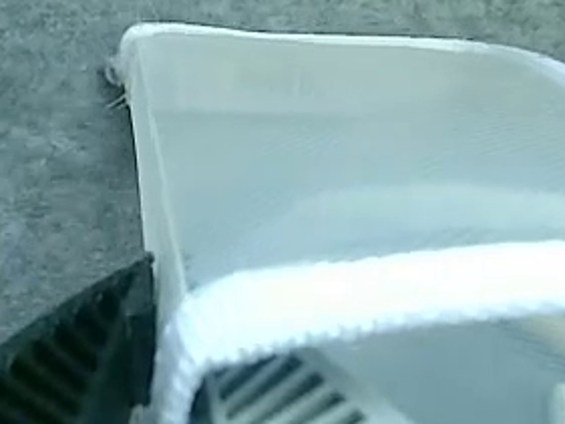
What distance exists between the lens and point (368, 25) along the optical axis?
0.310 meters

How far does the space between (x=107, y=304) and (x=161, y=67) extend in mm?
174

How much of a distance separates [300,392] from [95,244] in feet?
0.646

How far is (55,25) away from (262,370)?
0.218 meters

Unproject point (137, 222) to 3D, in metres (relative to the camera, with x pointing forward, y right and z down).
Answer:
(0.294, -0.047, 0.003)

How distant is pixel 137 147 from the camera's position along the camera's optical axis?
270mm

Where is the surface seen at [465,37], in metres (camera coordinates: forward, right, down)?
(0.313, 0.062, -0.059)

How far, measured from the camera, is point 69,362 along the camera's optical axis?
0.374ft

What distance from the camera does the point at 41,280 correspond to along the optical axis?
0.951ft

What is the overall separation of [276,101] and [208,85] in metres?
0.023

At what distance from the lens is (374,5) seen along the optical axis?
31.1cm

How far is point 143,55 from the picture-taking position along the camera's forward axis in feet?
0.965

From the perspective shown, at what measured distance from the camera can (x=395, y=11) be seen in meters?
0.312

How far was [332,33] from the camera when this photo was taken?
308 mm
